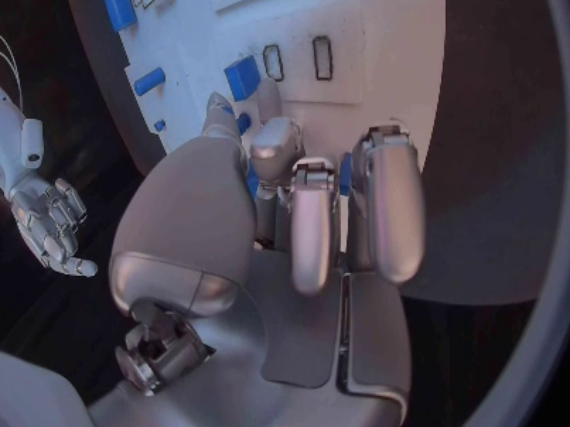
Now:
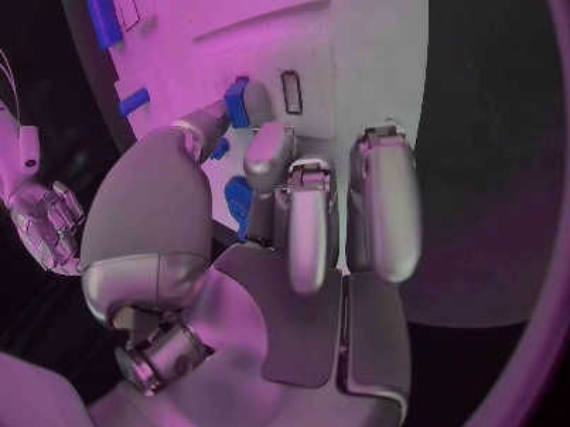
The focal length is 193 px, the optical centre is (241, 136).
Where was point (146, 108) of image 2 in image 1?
[160, 89]
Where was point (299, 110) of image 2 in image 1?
[329, 76]
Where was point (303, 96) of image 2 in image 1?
[334, 61]
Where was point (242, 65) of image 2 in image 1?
[271, 34]
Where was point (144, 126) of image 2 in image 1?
[156, 108]
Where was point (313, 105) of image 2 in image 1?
[343, 69]
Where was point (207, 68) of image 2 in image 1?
[232, 39]
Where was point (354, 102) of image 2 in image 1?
[381, 67]
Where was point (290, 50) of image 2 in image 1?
[322, 15]
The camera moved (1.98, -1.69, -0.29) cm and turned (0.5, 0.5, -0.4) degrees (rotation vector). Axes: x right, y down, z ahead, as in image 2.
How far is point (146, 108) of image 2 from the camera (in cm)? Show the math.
Match in image 1: (160, 89)
Lens distortion: too large to triangulate
Depth: about 24.1 cm
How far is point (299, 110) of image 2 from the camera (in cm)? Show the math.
Match in image 1: (329, 76)
Lens distortion: too large to triangulate
Depth: about 12.1 cm
